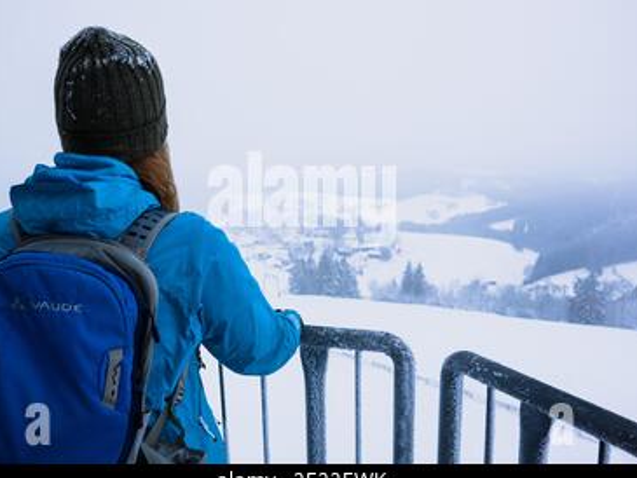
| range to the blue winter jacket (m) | 1.30 |
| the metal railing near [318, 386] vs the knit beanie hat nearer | knit beanie hat |
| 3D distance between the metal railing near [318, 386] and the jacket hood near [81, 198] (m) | 0.96 |
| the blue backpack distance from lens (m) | 1.25 |
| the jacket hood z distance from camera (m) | 1.27 |
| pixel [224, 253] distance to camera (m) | 1.31 |
